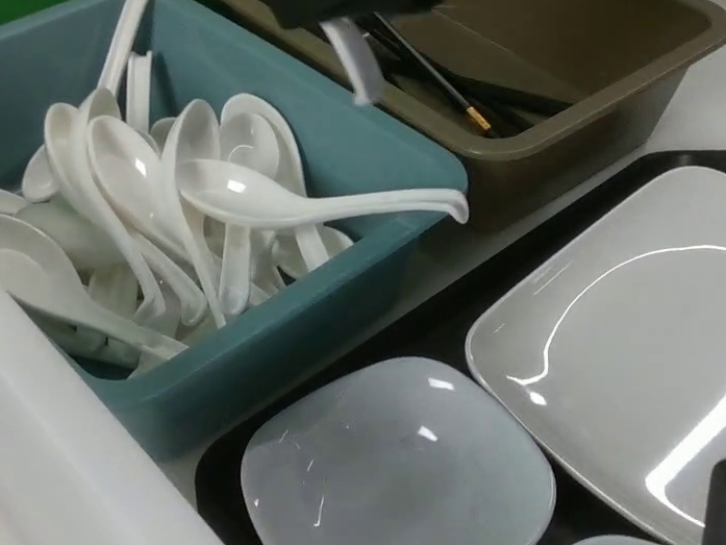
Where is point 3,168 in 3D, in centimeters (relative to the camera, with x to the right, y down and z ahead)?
(-23.7, -6.9, 64.2)

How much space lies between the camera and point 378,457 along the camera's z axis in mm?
457

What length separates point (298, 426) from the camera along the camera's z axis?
450 mm

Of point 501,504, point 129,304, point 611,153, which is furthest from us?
point 611,153

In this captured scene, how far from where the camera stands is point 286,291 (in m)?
0.425

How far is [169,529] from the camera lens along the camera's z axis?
0.273m

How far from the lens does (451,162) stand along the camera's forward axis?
1.589 ft

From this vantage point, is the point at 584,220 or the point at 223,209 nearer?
the point at 223,209

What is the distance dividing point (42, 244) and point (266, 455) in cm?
17.2

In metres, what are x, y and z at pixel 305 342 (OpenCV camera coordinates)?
(-0.028, 0.035, 0.469)

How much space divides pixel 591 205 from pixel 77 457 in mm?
391

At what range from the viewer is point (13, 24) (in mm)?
616

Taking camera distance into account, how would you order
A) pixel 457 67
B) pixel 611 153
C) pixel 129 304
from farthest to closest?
pixel 457 67
pixel 611 153
pixel 129 304

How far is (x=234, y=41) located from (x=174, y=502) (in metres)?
0.375

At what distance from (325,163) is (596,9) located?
0.816 feet

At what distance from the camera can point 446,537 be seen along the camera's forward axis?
0.427 metres

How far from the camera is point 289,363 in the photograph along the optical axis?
47.4 centimetres

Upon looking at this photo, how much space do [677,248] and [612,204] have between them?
5.7 centimetres

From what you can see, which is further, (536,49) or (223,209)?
(536,49)

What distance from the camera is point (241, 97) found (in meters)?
0.556

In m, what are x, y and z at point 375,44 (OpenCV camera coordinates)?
(0.010, -0.174, 0.721)

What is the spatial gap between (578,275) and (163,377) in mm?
254
